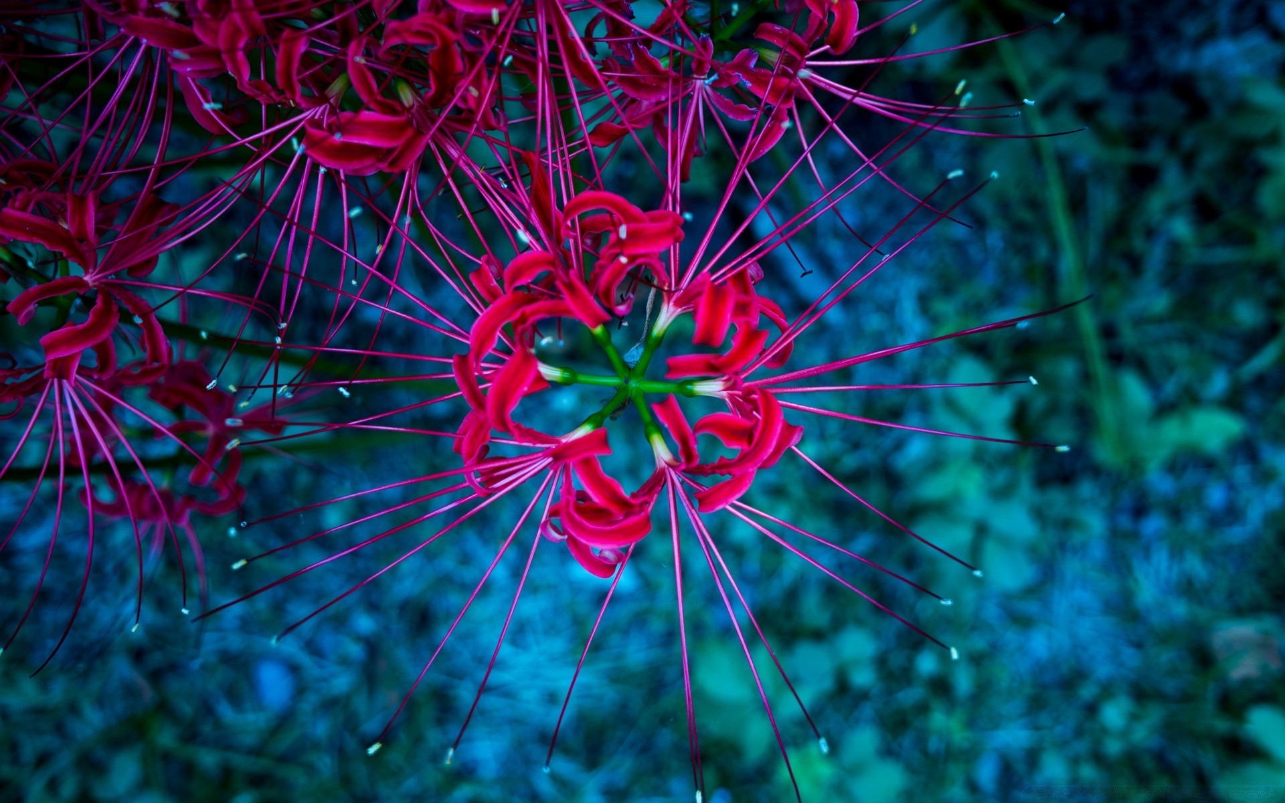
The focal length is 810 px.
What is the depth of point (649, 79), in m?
0.24
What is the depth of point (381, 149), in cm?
20.7
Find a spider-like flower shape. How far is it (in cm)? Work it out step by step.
Position in the image: (685, 377)
Endpoints: (523, 253), (720, 508)
Size in the image = √((720 - 523)² + (508 - 253)²) = 322 px
Actual size ≈ 8.2 cm
Distance from the camera = focal length × actual size / size in the image = 810 × 8.2 / 322 = 20.6 cm
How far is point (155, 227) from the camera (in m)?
0.24
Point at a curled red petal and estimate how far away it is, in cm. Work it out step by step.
Position in the image: (510, 387)
Endpoints: (492, 425), (527, 350)
Size in the image = √((527 - 492)² + (425 - 350)²) = 83 px
Actual size ≈ 2.0 cm
Distance from the camera = focal length × actual size / size in the image = 810 × 2.0 / 83 = 19.5 cm
